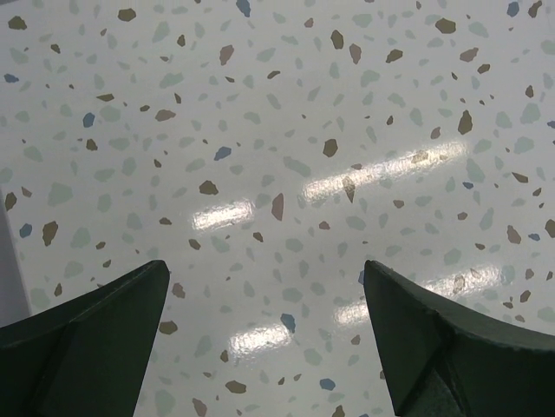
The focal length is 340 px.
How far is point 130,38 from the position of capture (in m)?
0.35

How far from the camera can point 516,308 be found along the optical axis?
338 millimetres

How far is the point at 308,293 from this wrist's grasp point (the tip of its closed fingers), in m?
0.20

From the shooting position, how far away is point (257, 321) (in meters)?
0.34

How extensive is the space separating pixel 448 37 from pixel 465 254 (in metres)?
0.22

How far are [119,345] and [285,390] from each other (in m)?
0.28

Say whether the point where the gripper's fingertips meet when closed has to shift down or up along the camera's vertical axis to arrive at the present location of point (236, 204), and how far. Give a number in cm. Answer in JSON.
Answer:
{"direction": "up", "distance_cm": 3.1}

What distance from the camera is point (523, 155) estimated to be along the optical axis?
34.1cm

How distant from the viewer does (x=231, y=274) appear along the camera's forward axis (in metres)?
0.34

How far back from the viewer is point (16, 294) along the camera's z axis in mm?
345

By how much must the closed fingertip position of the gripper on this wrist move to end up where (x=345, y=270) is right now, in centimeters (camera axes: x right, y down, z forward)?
(7.1, 3.5, 19.3)

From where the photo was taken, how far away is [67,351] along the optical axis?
3.06 inches

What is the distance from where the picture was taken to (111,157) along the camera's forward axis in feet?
1.14

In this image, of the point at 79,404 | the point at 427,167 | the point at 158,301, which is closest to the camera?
the point at 79,404

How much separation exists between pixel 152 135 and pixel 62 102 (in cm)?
10.2

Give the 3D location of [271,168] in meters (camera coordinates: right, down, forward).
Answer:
(-0.012, -0.043, 0.345)

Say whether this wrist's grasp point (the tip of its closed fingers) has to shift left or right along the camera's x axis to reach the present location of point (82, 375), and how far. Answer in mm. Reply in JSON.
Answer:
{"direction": "left", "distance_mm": 42}

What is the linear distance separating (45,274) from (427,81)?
442 mm

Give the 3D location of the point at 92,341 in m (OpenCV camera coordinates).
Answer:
(-0.050, 0.034, 0.088)

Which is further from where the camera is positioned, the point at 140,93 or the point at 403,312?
the point at 140,93

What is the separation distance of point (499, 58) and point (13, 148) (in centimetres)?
51.3

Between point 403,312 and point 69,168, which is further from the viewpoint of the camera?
point 69,168

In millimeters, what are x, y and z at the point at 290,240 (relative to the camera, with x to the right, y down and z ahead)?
(8, 29, 343)

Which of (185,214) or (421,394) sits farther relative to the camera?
(185,214)

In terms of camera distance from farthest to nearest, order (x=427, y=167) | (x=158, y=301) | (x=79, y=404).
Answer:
(x=427, y=167)
(x=158, y=301)
(x=79, y=404)

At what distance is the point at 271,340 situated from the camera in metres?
0.34

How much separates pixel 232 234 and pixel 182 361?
0.456 feet
